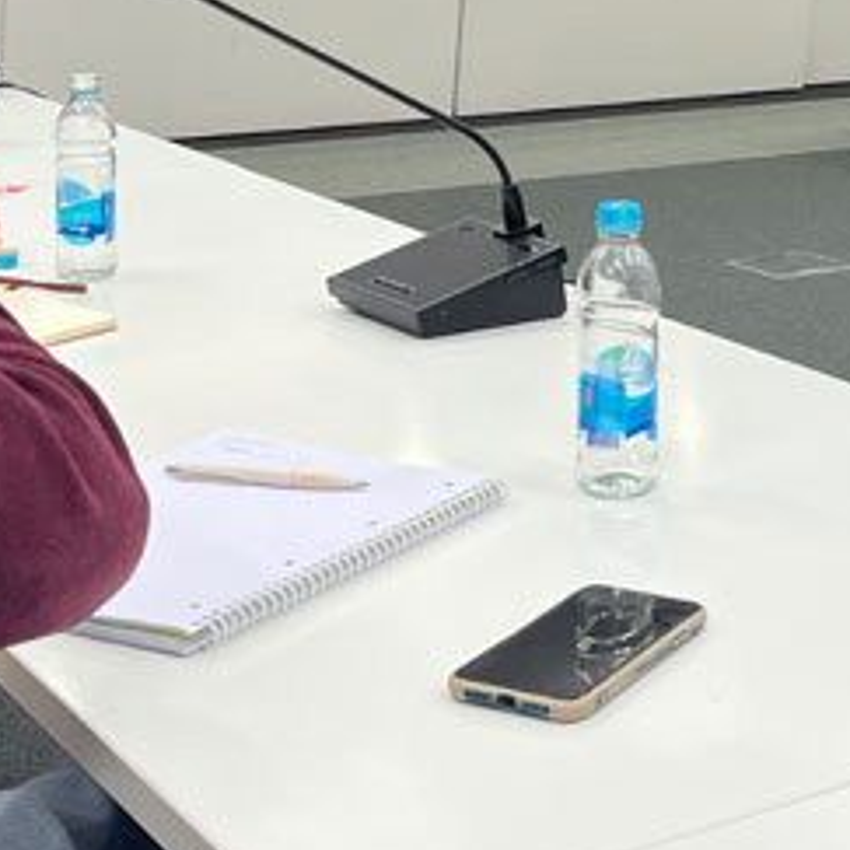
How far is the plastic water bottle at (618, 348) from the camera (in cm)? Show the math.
Edges: (618, 199), (618, 500)
Real span parallel to the image plane ~ 22.1 cm
Apparent span = 500 - 199 = 301 px
Focal length ~ 2080 px
Distance = focal length * real span / apparent span = 2080 * 22.1 / 301 = 152.7 cm
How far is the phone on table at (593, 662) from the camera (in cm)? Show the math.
Edges: (450, 691), (705, 610)
Real span parallel to the image plane ~ 15.8 cm
Apparent span = sqrt((705 - 450)**2 + (691 - 610)**2) = 268 px
Distance = focal length * real span / apparent span = 2080 * 15.8 / 268 = 122.6 cm
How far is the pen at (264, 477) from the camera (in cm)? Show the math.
Edges: (165, 473), (364, 484)
Real span parallel to the image plane ~ 14.5 cm
Apparent span = sqrt((364 - 165)**2 + (484 - 473)**2) = 199 px
Distance = focal length * real span / apparent span = 2080 * 14.5 / 199 = 151.6 cm
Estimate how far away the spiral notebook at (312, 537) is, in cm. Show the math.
Edges: (81, 634), (422, 465)
Real span parallel to the image plane ~ 25.7 cm
Apparent span = sqrt((422 - 81)**2 + (634 - 465)**2) = 381 px
Distance = focal length * real span / apparent span = 2080 * 25.7 / 381 = 140.3 cm
